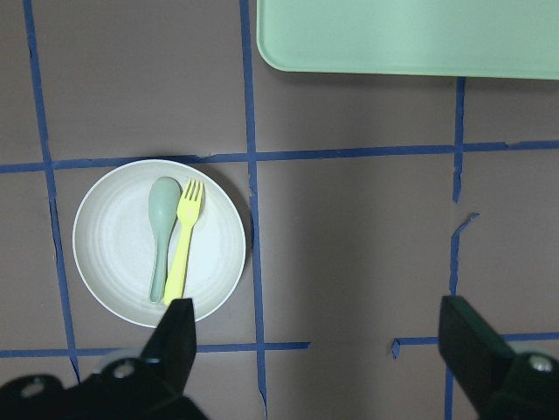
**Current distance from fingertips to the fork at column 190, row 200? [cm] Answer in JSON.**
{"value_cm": 33.4}

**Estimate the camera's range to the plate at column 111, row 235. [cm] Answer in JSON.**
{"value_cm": 48.6}

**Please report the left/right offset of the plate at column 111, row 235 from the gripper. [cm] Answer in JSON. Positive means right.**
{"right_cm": -22.7}

